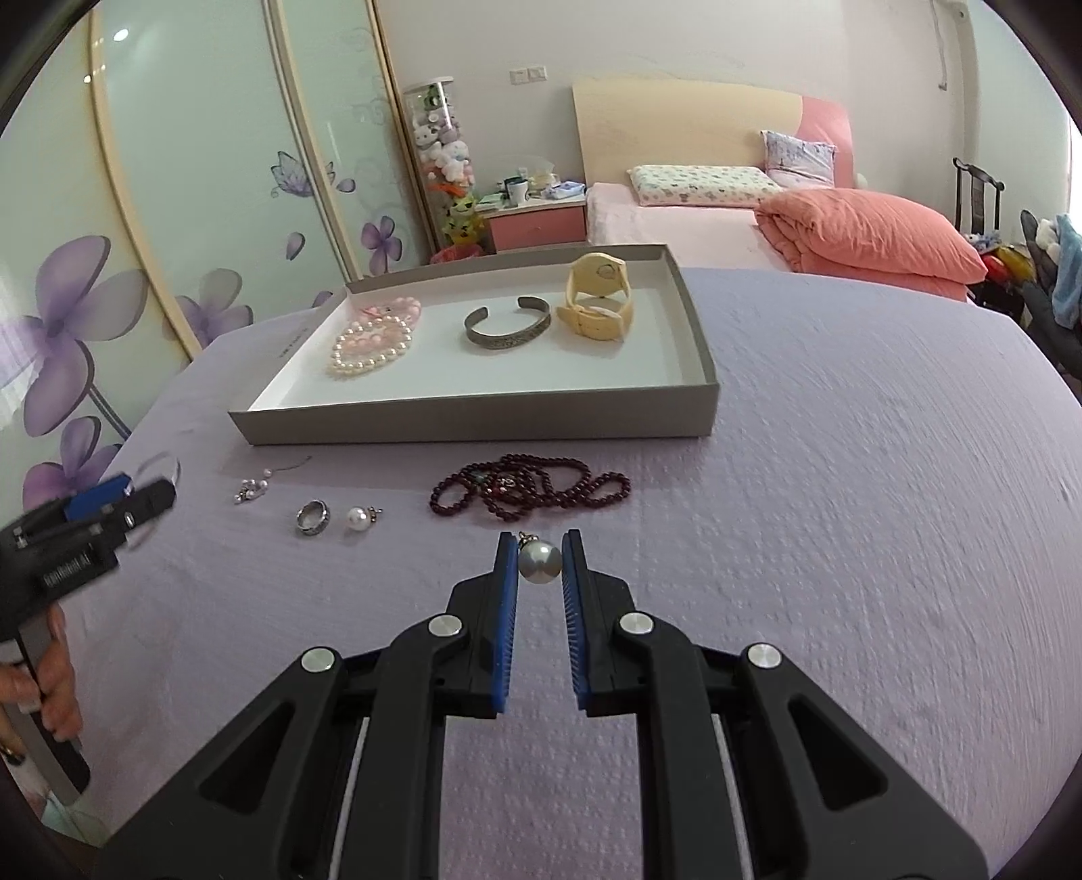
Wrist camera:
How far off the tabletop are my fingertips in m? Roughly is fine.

The tips are 0.04 m up.

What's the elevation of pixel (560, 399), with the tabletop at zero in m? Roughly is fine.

It's 0.03 m up.

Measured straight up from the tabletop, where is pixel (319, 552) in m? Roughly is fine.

It's 0.00 m up.

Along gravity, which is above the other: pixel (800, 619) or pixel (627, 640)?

It's pixel (627, 640).

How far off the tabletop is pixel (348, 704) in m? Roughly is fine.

It's 0.09 m up.

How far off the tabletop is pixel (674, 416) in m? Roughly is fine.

It's 0.02 m up.

